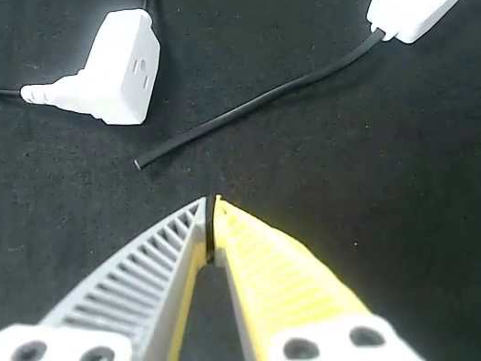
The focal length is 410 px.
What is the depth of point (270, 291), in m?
0.089
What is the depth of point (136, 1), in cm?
23.0
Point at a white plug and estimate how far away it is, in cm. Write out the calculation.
Position in the image: (110, 89)
Edge pixels: (80, 112), (106, 17)
Apparent size = √((106 − 80)² + (112 − 17)²) = 98 px
Physical size ≈ 4.5 cm
Distance = focal length × physical size ÷ apparent size = 410 × 4.5 ÷ 98 = 18.8 cm
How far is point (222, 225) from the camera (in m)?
0.116
